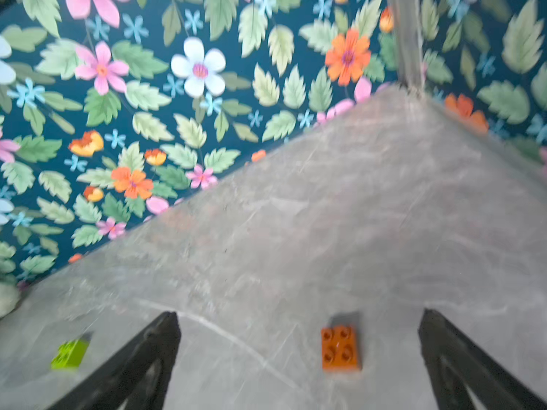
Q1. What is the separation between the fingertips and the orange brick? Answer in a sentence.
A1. The orange brick lies roughly 0.17 m from the fingertips.

